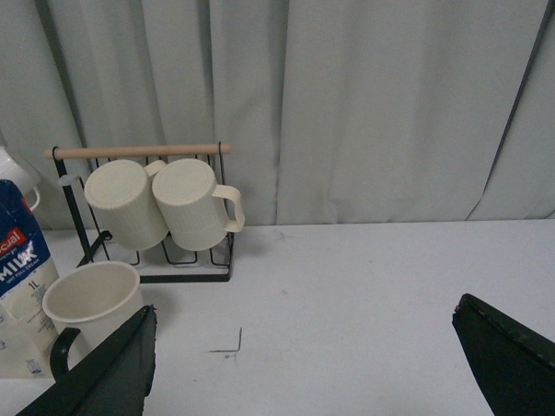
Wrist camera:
Input: How far back from the lens is the milk @ column 5, row 276 in cm? Tell me briefly.
Output: About 32.8 centimeters from the camera.
Input: Left or right of the claw is the cup @ column 95, row 301? Answer in a sentence.
Output: I'm going with left.
Input: Which way to the milk @ column 5, row 276 from the tool tip, left or right? Tell me briefly.
Output: Hmm, left.
Input: Along the direction of approach, how far does the cup @ column 95, row 301 lie ahead of the tips in cm? Tell me briefly.
Output: 24.4 centimeters more.
